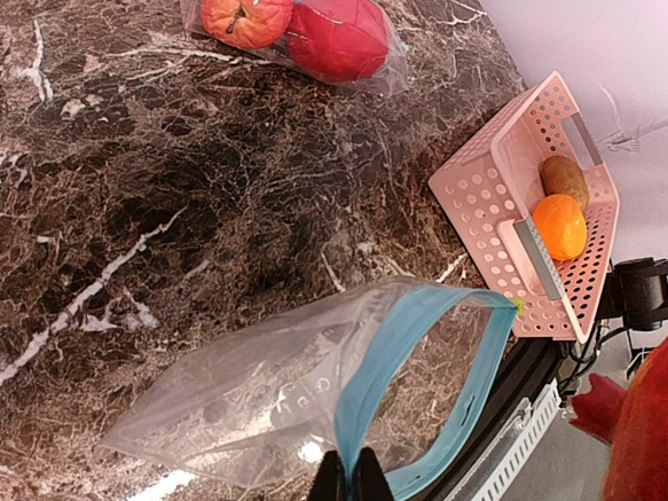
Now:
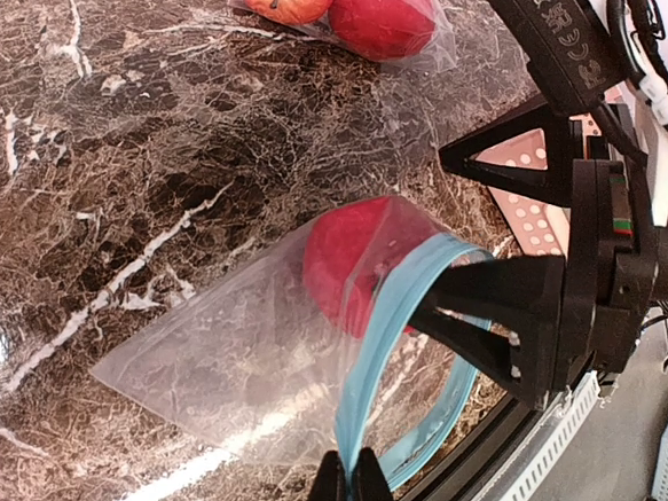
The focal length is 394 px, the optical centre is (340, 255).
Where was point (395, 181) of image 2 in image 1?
[348, 203]
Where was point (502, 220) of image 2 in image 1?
[456, 238]
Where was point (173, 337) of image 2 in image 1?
[131, 358]
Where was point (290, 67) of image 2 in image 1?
[245, 91]
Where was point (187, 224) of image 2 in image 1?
[143, 247]
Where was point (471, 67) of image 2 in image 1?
[427, 87]
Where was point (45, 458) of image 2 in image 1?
[11, 476]
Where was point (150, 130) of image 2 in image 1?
[108, 154]
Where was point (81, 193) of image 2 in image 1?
[42, 216]
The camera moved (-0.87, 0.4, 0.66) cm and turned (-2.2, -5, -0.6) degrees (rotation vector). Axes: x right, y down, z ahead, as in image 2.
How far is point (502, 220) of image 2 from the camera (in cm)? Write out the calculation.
Same point in image 1: (456, 238)
Lens distortion: too large to triangulate
Depth by eye ≈ 33.7 cm
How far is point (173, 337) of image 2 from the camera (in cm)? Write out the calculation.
Same point in image 1: (131, 358)
Lens distortion: too large to triangulate
Depth by eye ≈ 19.4 cm
